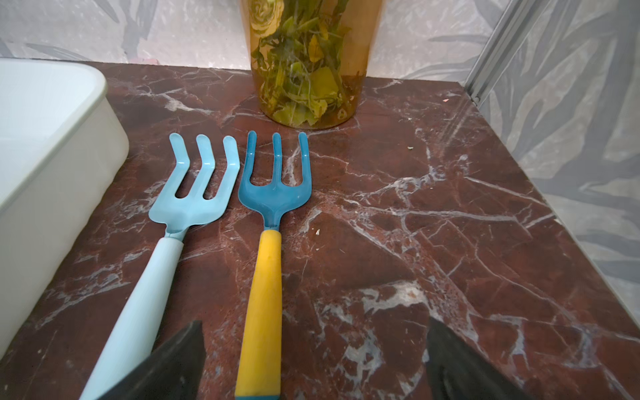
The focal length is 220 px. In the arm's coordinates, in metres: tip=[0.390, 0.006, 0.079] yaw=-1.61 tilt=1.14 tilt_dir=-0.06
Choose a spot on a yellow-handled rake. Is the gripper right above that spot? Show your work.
Yellow-handled rake: at (263, 283)
Spot straight below the gripper: (308, 354)
Offset right in the image ≈ -0.033 m
Offset up in the image ≈ 0.037 m
Image right, in the arm's axes = (cos(yaw), sin(yaw)) = (cos(-1.61), sin(-1.61)) = (-0.039, -0.999)
Image up, in the arm's axes = (-sin(yaw), cos(yaw)) = (0.999, -0.039)
Move = offset right × image right + offset up × image up = -0.033 × (-0.039, -0.999) + 0.037 × (0.999, -0.039) = (0.038, 0.032) m
Target = tip + move = (0.390, 0.006) + (0.038, 0.032) = (0.428, 0.038) m
Distance to move = √(0.038² + 0.032²) = 0.050 m
Lined up (within 0.02 m)? 0.050 ≥ 0.02, so no
